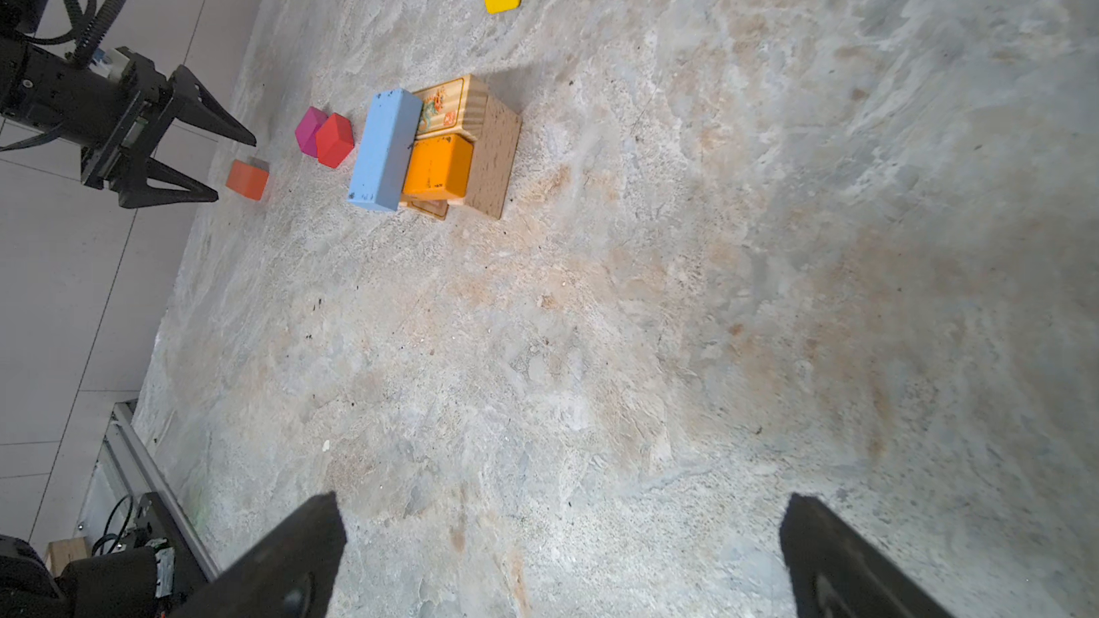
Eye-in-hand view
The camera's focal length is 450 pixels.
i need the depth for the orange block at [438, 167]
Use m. The camera is 0.233 m from the orange block at [438, 167].
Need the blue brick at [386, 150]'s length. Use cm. It comes to about 6.3 cm.
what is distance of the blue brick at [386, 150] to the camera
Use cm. 23.7 cm, roughly.
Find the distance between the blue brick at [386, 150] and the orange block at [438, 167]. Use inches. approx 1.2 in
